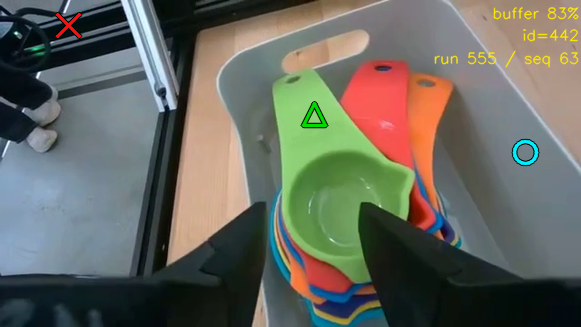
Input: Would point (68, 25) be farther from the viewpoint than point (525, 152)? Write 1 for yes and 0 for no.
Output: 1
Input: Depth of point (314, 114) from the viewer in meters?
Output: Depth: 0.148 m.
